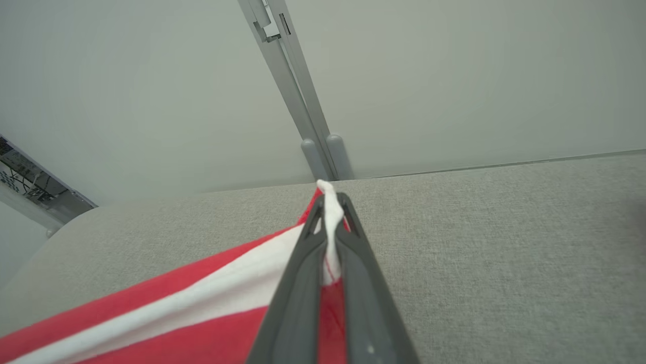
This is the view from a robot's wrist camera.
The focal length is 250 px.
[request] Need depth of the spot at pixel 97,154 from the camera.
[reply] 756 mm
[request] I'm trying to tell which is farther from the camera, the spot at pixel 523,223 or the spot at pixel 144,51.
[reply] The spot at pixel 144,51
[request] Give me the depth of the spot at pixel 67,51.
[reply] 523 mm
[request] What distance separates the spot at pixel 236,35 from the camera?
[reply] 462 mm
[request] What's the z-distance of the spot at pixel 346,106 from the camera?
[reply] 533 mm
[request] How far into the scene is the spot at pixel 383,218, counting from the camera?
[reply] 241 mm
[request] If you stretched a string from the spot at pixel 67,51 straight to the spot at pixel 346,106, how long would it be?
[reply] 633 mm
